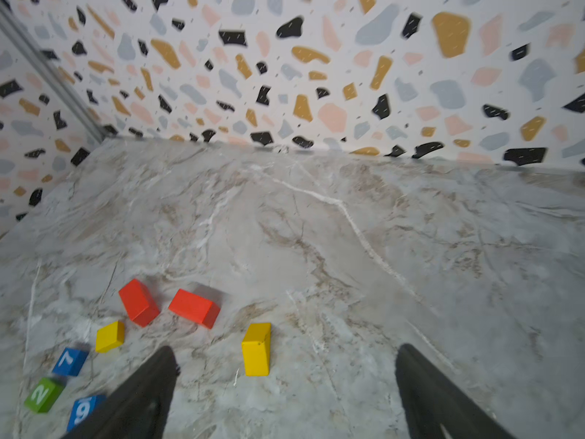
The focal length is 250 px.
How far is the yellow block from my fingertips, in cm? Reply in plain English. Something like 22.9 cm.
